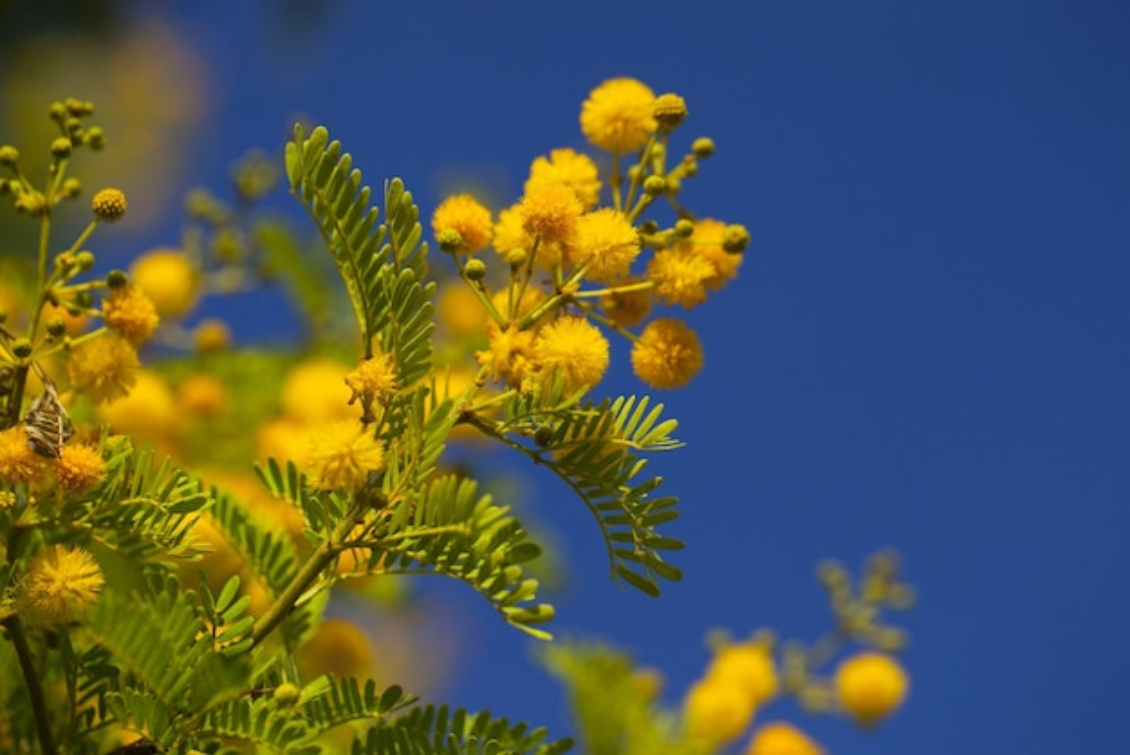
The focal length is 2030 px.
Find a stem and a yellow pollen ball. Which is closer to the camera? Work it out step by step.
Stem: pixel (302, 580), depth ≈ 25.7 cm
Yellow pollen ball: pixel (620, 114), depth ≈ 29.8 cm
Comparison: 25.7 < 29.8
Answer: stem
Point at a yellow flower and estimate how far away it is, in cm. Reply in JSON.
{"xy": [58, 586], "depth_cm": 25.5}
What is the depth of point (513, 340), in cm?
26.8
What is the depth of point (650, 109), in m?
0.297
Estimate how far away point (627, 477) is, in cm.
27.0
